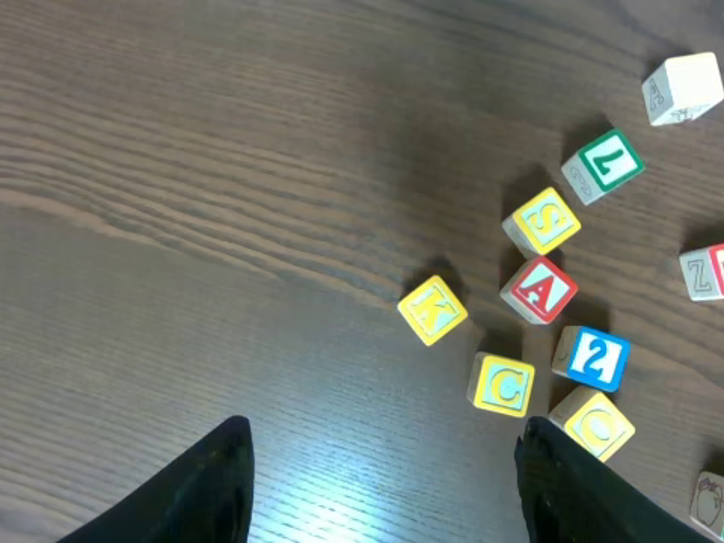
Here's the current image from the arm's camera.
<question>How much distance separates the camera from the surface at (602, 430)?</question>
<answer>26.5 cm.</answer>
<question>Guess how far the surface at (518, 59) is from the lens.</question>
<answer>32.1 cm.</answer>
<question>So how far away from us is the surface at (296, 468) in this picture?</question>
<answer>30.4 cm.</answer>
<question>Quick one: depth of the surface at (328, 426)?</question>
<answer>30.5 cm.</answer>
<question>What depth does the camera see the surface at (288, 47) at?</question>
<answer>33.3 cm.</answer>
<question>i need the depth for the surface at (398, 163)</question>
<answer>31.9 cm.</answer>
